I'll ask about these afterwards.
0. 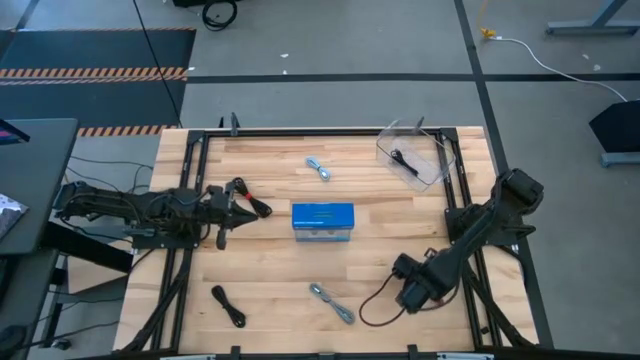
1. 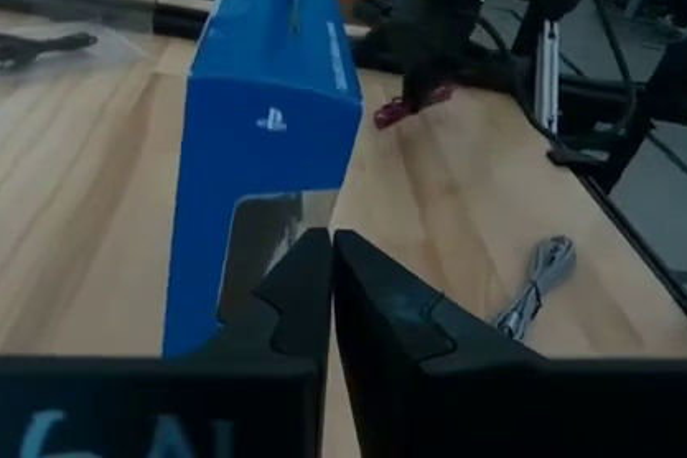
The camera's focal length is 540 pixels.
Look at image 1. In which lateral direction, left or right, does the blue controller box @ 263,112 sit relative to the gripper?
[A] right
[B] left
[B]

